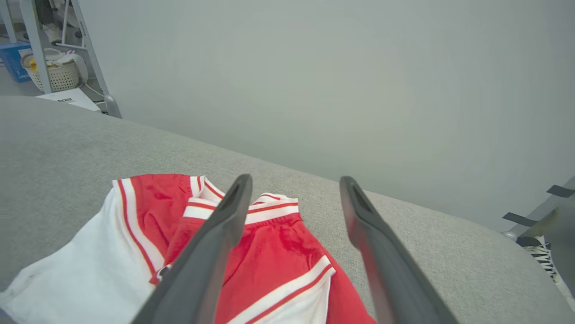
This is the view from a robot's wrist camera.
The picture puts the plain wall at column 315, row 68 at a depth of 41 cm.
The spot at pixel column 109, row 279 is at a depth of 17 cm.
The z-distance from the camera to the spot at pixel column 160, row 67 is 52 cm.
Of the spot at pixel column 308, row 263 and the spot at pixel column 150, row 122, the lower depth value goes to the spot at pixel column 308, row 263.
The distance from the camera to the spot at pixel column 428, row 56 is 34 cm.
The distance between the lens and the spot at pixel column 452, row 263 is 25 cm.
